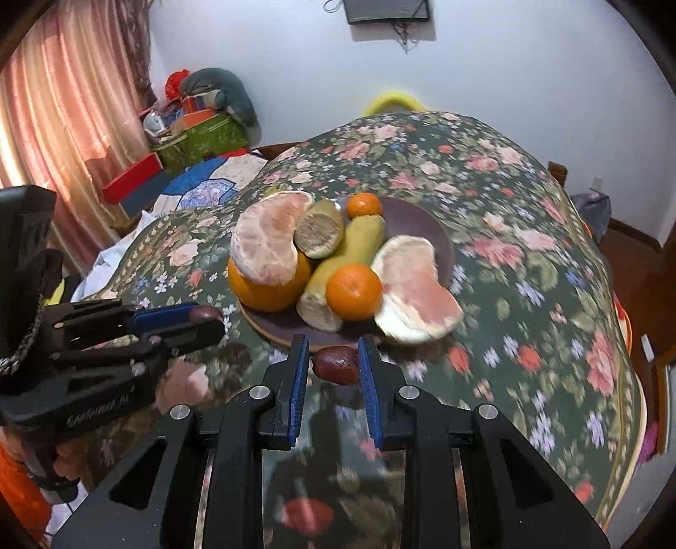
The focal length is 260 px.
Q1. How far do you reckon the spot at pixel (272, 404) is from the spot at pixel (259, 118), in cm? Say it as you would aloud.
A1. one hundred seventy-nine centimetres

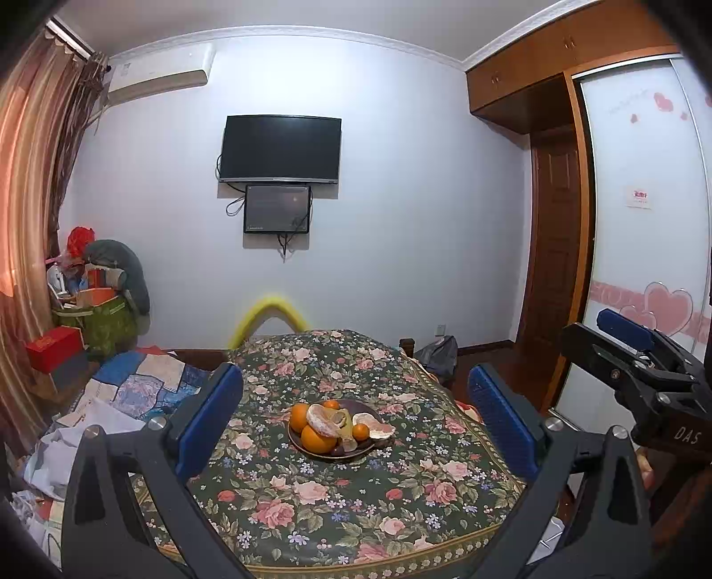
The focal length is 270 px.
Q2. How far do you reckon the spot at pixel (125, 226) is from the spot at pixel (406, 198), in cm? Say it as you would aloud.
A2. one hundred ninety-five centimetres

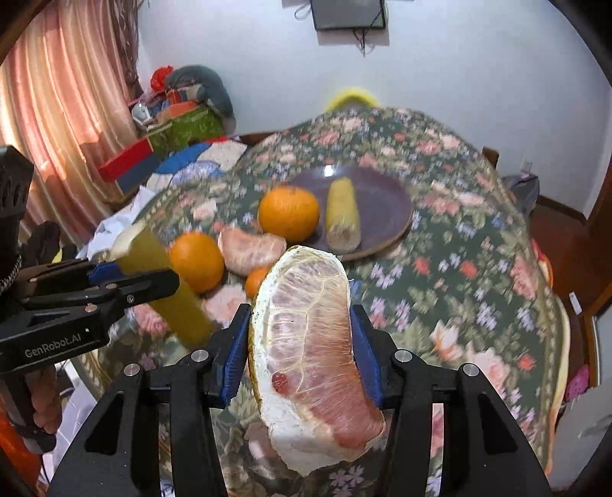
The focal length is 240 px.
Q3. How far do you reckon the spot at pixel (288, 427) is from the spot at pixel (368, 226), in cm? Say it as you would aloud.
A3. twenty-three centimetres

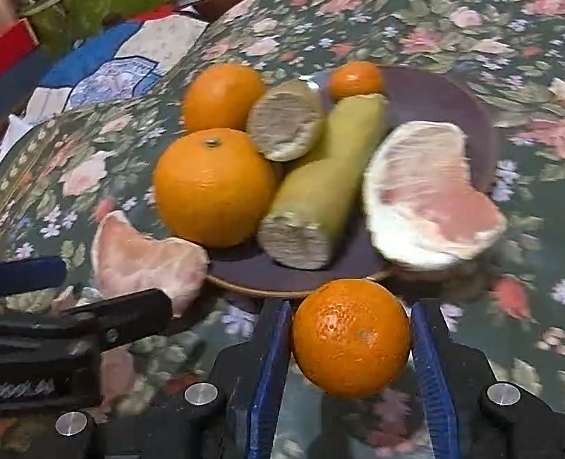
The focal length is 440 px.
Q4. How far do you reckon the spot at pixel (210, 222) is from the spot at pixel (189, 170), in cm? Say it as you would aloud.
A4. three centimetres

